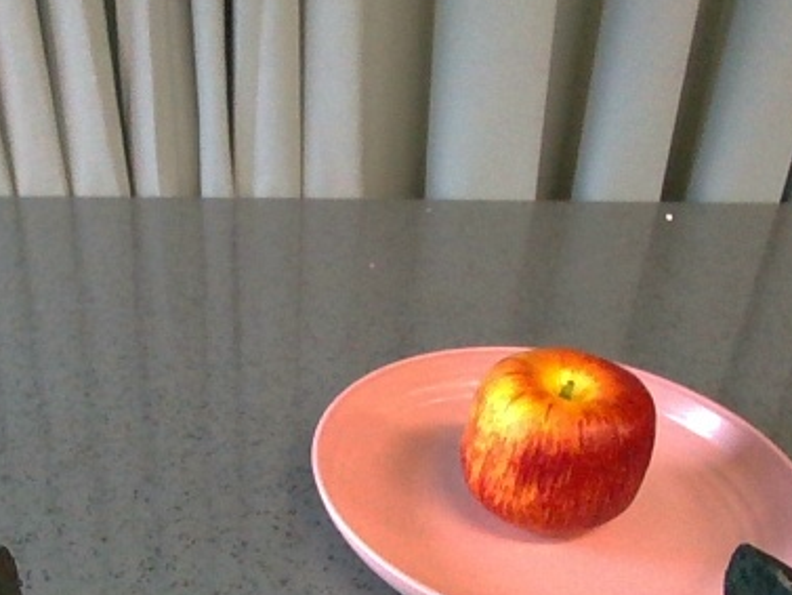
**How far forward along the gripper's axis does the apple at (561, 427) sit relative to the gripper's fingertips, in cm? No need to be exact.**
17 centimeters

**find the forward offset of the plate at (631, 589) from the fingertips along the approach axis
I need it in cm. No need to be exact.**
15 centimeters

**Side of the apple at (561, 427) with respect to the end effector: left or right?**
Right

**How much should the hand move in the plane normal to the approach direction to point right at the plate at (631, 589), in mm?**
Right: 118 millimeters / down: 148 millimeters

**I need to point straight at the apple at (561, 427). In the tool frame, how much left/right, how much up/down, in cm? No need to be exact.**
Right: 9 centimeters / down: 9 centimeters

